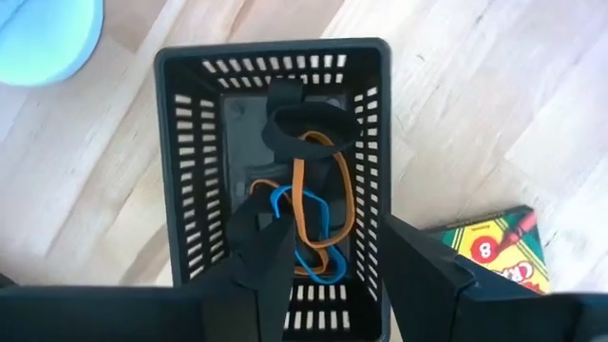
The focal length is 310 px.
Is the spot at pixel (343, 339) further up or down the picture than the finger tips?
Down

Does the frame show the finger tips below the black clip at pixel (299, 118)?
Yep

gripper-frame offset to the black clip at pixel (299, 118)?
Left 0.014 meters; up 0.025 meters; forward 0.082 meters

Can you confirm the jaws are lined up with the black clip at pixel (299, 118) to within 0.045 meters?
Yep

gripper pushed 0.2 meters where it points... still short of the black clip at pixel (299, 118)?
Nope

